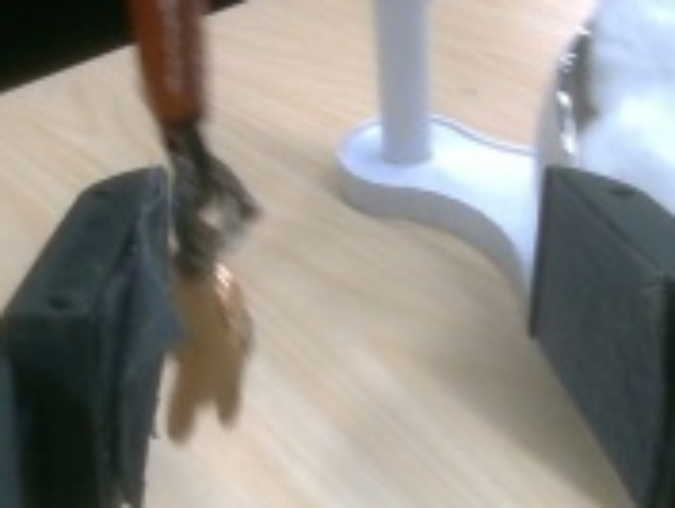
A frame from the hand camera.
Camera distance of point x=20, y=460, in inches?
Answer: approx. 2.4 inches
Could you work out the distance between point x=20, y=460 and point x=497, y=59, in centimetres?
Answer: approx. 39.9 centimetres
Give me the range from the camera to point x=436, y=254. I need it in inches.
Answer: approx. 12.3 inches
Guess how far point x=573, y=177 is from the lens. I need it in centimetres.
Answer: approx. 9.8 centimetres
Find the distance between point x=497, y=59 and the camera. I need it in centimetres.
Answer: approx. 42.8 centimetres
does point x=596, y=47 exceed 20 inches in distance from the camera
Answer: no
